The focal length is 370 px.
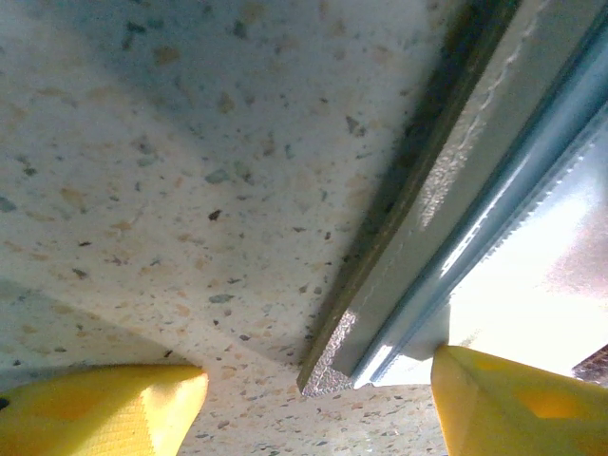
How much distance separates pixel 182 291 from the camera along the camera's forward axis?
69 mm

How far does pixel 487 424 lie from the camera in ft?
0.217

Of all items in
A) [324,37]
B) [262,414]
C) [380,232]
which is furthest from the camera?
[262,414]

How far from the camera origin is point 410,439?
0.143m

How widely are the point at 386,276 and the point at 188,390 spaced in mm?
53

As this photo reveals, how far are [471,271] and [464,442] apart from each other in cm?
3.6

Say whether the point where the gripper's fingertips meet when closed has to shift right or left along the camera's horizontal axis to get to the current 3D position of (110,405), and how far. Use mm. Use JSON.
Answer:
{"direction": "left", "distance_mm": 34}

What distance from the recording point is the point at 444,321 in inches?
3.29

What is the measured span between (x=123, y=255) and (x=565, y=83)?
0.072m

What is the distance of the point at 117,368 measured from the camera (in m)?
0.077

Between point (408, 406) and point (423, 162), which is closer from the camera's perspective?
point (423, 162)

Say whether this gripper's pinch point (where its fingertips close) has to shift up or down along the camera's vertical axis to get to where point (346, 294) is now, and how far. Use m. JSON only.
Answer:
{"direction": "up", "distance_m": 0.020}

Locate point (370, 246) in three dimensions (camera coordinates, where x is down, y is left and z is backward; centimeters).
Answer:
(0.4, -1.3, -7.1)

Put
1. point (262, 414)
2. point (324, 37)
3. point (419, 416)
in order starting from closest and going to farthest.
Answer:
point (324, 37), point (262, 414), point (419, 416)

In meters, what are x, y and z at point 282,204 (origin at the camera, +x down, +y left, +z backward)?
(-0.004, 0.004, -0.061)

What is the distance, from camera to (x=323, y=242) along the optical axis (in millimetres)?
68

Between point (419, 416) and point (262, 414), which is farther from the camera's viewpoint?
point (419, 416)

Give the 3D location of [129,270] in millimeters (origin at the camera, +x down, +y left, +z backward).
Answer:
(7, 30, -63)

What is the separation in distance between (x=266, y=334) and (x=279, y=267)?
2.1cm

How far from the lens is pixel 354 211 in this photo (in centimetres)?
6.5

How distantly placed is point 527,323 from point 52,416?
10.6 centimetres

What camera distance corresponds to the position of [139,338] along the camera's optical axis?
0.074 m

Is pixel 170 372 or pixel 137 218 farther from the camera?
pixel 170 372

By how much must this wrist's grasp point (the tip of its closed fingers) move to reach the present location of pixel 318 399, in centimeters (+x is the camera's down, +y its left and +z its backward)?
(1.6, -0.3, -1.4)

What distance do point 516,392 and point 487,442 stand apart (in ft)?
0.034

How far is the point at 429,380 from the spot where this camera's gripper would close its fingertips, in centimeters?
3.8

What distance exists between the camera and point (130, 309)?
69mm
